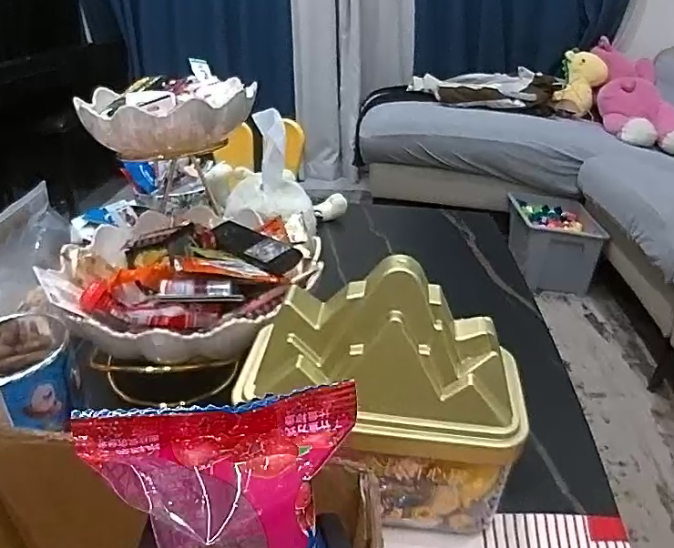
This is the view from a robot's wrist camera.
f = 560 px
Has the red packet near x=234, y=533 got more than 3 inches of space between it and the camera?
Yes
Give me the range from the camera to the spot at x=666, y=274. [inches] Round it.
45 inches
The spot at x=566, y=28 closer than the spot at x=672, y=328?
No
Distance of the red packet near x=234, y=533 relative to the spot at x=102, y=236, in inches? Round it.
22 inches
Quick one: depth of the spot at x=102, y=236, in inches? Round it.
24 inches
